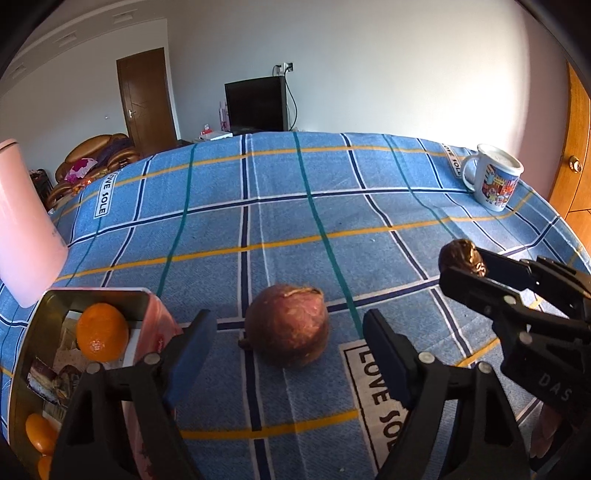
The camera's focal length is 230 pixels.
Consider two statements: the small dark brown fruit at pixel (286, 322) is to the right of the yellow fruit at pixel (101, 329), and the small dark brown fruit at pixel (286, 322) is to the left of the yellow fruit at pixel (101, 329). Which statement holds, the second claim or the first claim?
the first claim
With image x growing to the right, if the target is the small dark brown fruit at pixel (286, 322) and the gripper is at the yellow fruit at pixel (101, 329), is the error (target x minus gripper x) positive or negative?
positive
